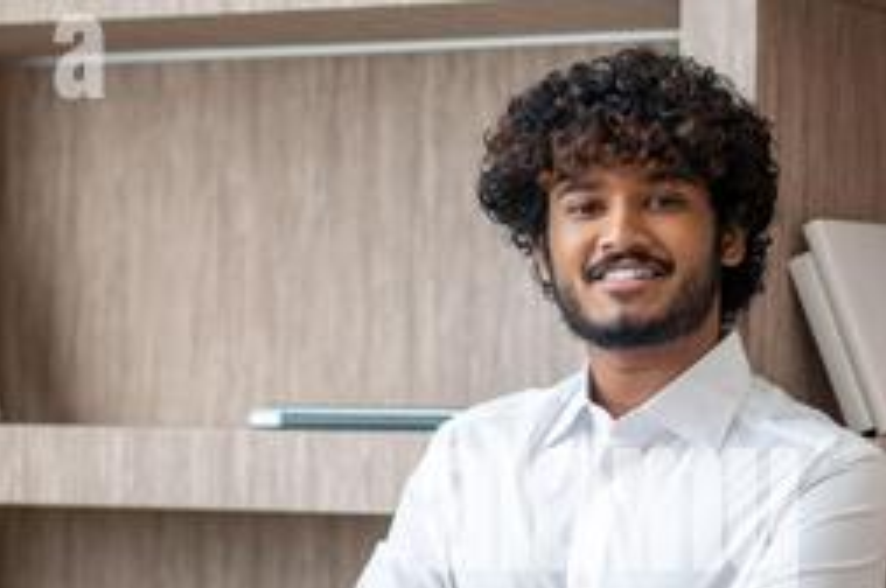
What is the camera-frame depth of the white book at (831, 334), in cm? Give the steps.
Edge pixels: (797, 254), (863, 433)
Physical size across the line of sight ≈ 18.8 cm
Size in the image = √((863 - 797)² + (433 - 254)²) = 191 px
Focal length ≈ 3250 px
Distance from the camera = focal length · physical size / size in the image = 3250 · 18.8 / 191 = 319.9 cm
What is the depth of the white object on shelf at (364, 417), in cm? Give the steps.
Edge pixels: (248, 417), (450, 420)
Physical size across the line of sight ≈ 21.3 cm
Size in the image = √((450 - 248)² + (420 - 417)²) = 202 px
Distance from the camera = focal length · physical size / size in the image = 3250 · 21.3 / 202 = 342.7 cm
